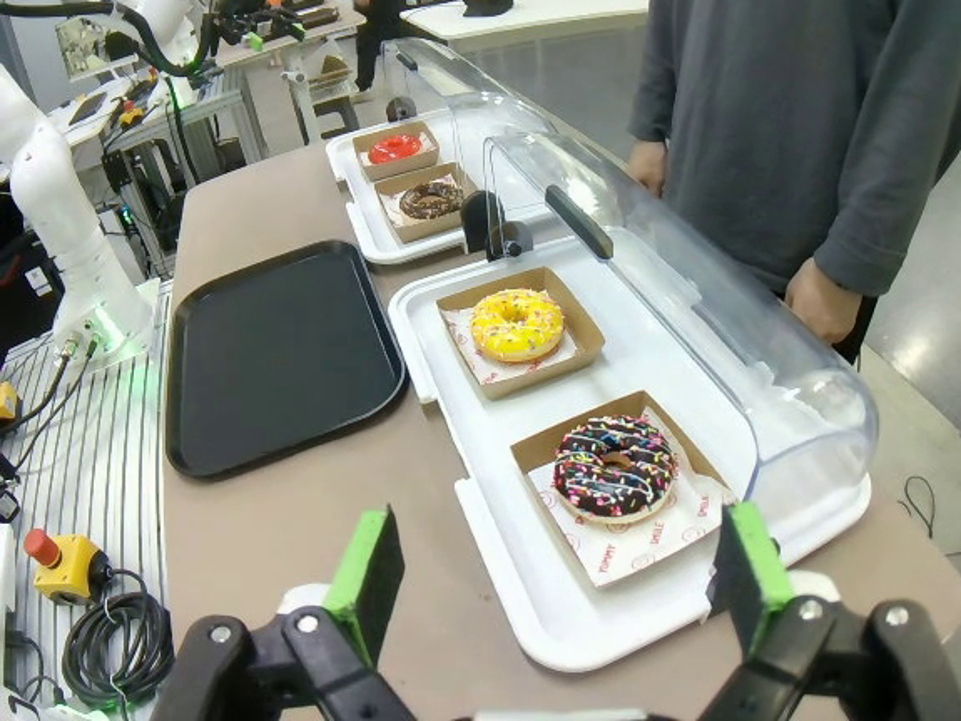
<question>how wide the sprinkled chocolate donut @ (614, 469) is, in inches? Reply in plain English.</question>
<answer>The span of the sprinkled chocolate donut @ (614, 469) from edge to edge is 3.6 in.</answer>
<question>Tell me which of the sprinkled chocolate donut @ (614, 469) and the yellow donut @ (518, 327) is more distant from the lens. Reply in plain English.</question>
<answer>Of the sprinkled chocolate donut @ (614, 469) and the yellow donut @ (518, 327), the more distant from the viewpoint is the yellow donut.</answer>
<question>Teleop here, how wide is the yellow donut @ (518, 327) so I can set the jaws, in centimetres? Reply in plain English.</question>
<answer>Width-wise, the yellow donut @ (518, 327) comes in at 8.9 cm.</answer>
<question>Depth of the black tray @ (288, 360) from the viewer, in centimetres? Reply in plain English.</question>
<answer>The camera is separated from the black tray @ (288, 360) by 62.4 cm.</answer>
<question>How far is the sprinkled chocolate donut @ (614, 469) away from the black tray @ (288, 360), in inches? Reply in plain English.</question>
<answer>The distance separating the sprinkled chocolate donut @ (614, 469) and the black tray @ (288, 360) is roughly 15.1 in.</answer>
